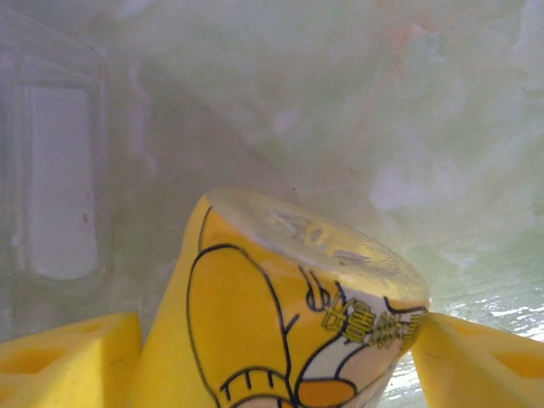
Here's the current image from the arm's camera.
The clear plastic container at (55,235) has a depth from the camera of 13.8 cm.
